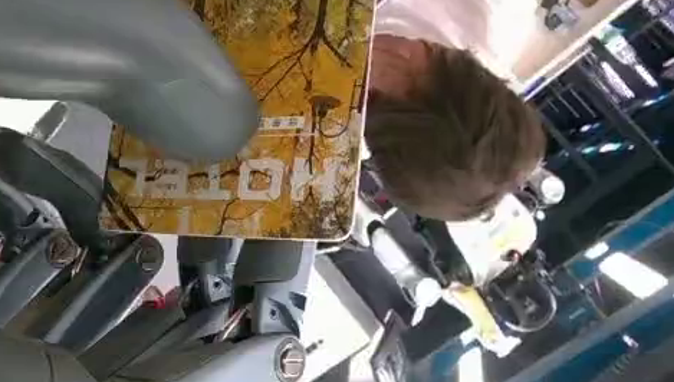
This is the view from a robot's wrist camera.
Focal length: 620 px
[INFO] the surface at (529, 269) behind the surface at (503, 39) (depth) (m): 1.16
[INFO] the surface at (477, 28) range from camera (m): 0.93
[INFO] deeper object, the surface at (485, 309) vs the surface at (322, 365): surface at (322, 365)
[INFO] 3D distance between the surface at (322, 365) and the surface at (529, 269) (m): 4.30
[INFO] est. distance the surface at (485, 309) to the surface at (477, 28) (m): 1.29
